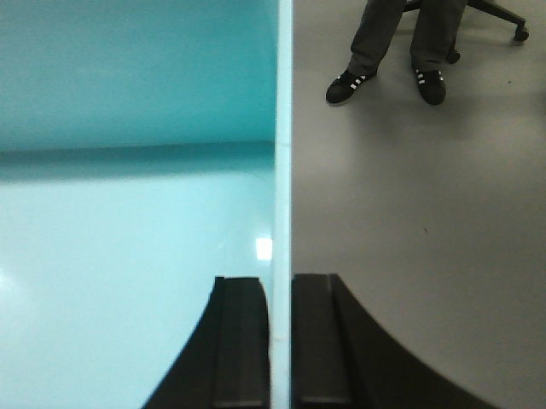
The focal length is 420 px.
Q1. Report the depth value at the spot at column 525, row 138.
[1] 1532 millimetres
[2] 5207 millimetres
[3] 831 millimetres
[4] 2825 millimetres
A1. [1]

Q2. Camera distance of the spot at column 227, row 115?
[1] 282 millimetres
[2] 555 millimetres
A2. [1]

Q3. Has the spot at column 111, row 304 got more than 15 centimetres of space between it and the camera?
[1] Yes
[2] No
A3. [1]

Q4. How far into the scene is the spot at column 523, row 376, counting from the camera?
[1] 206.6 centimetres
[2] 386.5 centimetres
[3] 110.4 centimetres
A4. [3]

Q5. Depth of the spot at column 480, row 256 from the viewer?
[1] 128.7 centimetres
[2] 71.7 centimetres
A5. [1]

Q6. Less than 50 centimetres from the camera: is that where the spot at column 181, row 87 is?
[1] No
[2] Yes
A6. [2]

